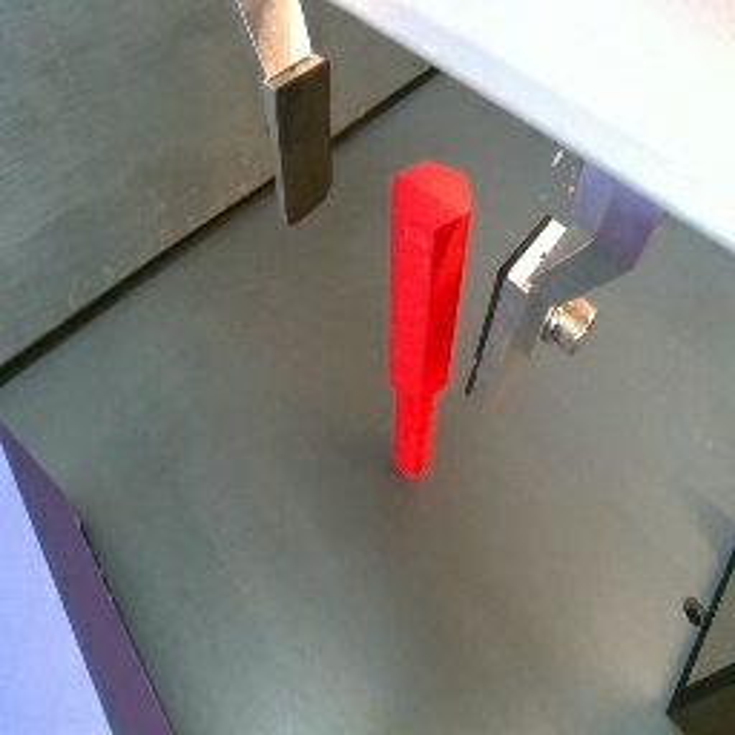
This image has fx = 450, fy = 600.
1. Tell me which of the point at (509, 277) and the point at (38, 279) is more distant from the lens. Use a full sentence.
Of the point at (509, 277) and the point at (38, 279), the one sitting further away is the point at (38, 279).
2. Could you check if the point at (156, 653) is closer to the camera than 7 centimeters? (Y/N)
N
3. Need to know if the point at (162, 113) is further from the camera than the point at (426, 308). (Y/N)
Y
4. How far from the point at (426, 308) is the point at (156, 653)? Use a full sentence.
From the point at (156, 653) to the point at (426, 308) it is 13.3 centimeters.
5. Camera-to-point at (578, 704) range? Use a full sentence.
The distance between the lens and the point at (578, 704) is 14.8 centimeters.
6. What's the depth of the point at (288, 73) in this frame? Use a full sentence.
In camera coordinates, the point at (288, 73) has a depth of 12.0 centimeters.
